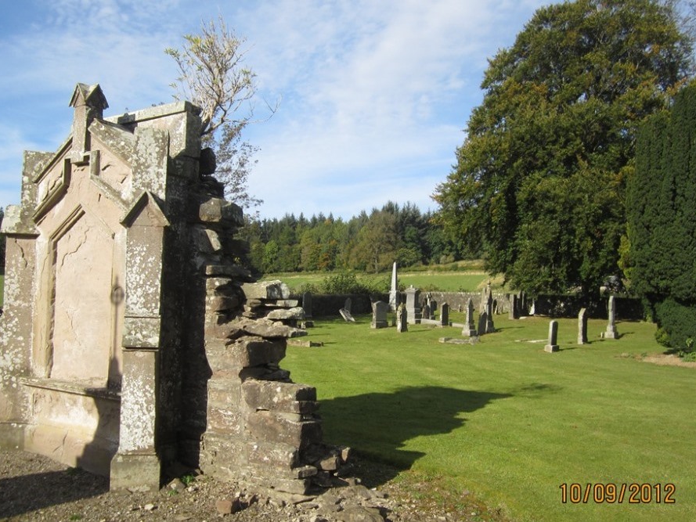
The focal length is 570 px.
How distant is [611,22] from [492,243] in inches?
523

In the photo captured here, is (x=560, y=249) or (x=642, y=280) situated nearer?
(x=642, y=280)

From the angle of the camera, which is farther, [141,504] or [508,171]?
[508,171]

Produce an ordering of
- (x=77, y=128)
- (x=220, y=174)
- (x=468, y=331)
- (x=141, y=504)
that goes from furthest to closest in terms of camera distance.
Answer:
(x=220, y=174) > (x=468, y=331) > (x=77, y=128) > (x=141, y=504)

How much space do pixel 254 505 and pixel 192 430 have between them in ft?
4.40

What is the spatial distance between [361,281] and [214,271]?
34.4 m

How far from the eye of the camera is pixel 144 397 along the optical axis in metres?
6.14

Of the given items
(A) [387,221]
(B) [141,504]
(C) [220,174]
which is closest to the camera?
(B) [141,504]

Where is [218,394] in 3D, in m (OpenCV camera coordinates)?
(-1.47, 1.52, 6.50)

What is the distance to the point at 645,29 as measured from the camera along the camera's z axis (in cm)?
3016

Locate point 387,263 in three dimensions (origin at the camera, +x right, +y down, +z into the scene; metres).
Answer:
(4.88, 0.29, 70.39)

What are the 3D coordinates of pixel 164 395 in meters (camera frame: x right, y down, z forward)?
(-2.08, 1.53, 6.45)

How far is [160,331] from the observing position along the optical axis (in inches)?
244

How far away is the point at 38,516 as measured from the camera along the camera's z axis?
18.0 feet

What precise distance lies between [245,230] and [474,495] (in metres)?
26.5

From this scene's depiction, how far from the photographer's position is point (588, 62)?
3159 centimetres

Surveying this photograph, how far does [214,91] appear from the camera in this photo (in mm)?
27184

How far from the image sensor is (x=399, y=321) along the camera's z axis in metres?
25.5

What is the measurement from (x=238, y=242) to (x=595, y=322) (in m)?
28.3

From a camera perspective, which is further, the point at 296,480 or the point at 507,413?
the point at 507,413

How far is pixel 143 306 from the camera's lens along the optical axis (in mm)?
6183

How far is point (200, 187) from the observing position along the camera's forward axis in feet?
23.9

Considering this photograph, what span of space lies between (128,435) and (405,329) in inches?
799
